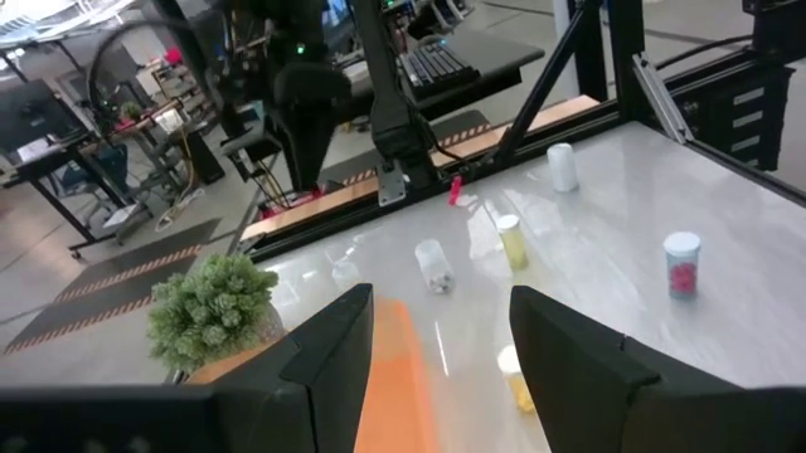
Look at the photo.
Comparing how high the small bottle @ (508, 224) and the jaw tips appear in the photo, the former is higher.
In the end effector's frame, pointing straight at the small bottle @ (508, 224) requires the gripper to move down.
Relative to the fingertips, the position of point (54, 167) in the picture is higher.
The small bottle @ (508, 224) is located 35.4 centimeters from the end effector's fingertips.
